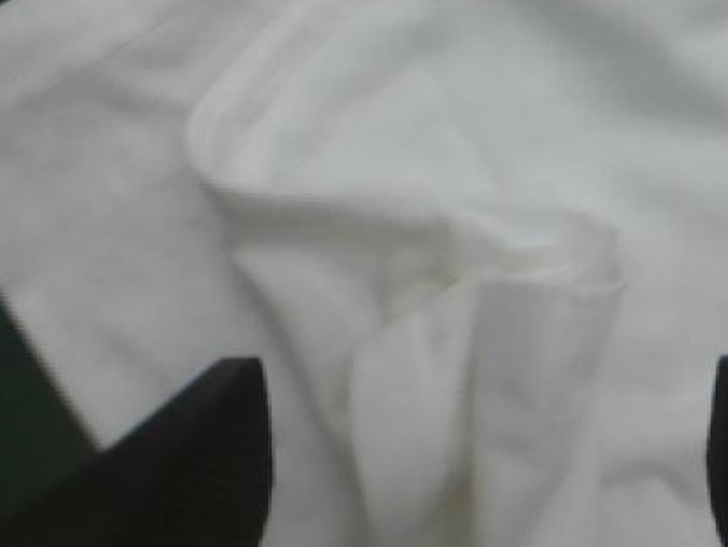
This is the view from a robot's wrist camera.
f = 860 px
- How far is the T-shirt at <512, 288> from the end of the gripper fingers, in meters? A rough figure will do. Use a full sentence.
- From the fingertips, the distance to the T-shirt at <512, 288> comes to 0.07 m.
